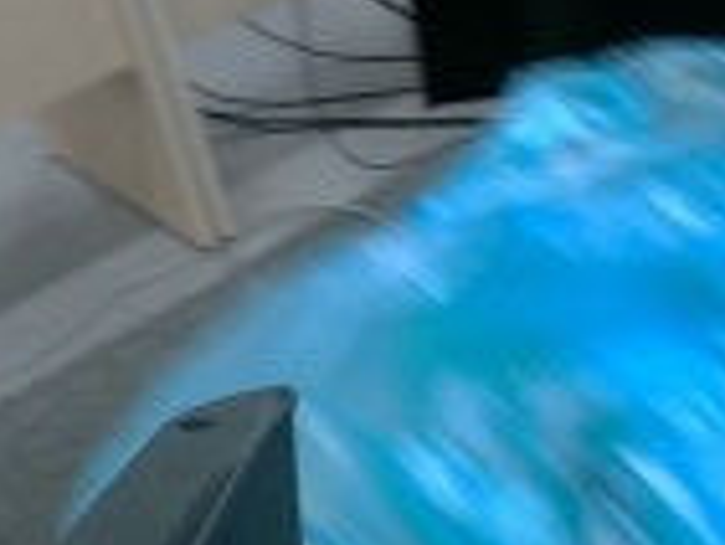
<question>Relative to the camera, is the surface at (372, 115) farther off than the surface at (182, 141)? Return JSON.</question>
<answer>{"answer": true}</answer>
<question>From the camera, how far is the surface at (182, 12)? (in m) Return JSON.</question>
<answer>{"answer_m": 1.69}</answer>
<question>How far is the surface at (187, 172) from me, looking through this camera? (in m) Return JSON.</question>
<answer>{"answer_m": 1.81}</answer>
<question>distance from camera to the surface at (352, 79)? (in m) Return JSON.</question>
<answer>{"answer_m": 2.20}</answer>
